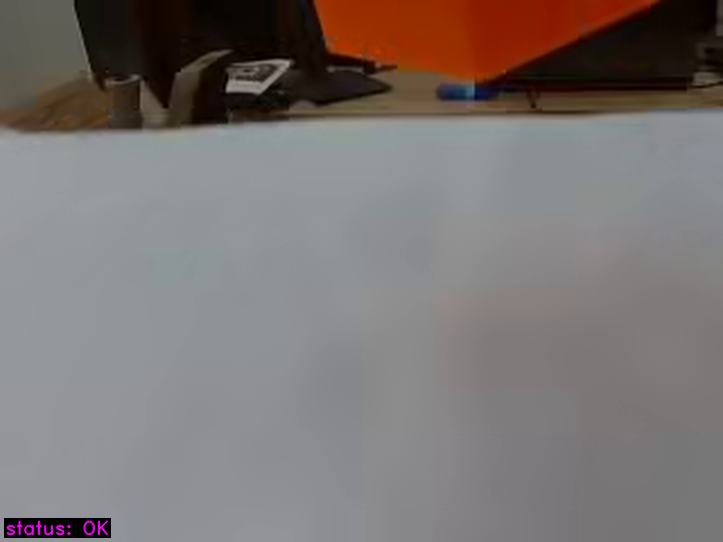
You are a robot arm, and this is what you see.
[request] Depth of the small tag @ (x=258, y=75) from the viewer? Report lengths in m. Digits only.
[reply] 1.88
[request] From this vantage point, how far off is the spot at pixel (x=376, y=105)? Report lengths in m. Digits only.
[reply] 1.29
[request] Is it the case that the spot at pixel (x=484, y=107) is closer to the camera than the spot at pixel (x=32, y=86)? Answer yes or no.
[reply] Yes.
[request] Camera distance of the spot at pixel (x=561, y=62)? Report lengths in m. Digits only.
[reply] 1.21
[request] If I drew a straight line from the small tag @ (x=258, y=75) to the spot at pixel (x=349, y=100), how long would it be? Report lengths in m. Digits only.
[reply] 0.64
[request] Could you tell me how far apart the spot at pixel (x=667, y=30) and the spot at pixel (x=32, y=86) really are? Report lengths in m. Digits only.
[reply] 3.59
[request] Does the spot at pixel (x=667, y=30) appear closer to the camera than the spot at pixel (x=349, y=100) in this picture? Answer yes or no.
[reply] Yes.
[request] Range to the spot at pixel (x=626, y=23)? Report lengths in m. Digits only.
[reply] 1.15
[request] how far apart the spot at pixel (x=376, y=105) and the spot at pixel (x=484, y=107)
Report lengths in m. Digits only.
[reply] 0.21
